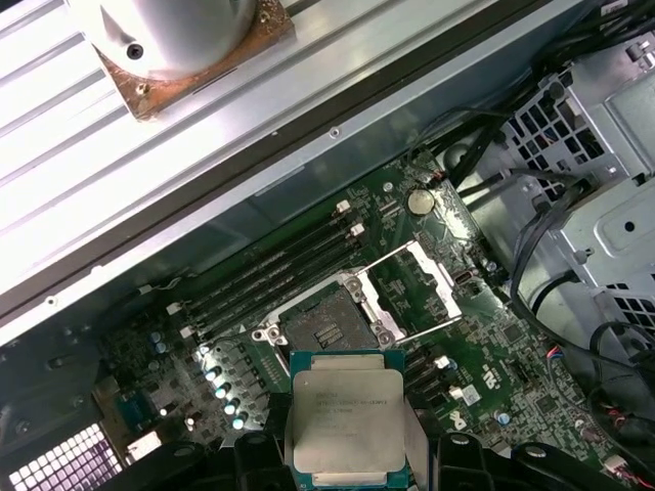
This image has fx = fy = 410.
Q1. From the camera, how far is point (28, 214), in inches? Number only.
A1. 13.3

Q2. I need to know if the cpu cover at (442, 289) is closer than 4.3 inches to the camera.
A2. No.

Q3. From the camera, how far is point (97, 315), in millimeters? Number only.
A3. 254

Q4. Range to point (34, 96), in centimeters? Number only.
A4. 34.6

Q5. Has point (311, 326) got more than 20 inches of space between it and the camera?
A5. No.

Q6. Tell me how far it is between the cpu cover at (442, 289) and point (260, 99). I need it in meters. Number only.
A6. 0.215

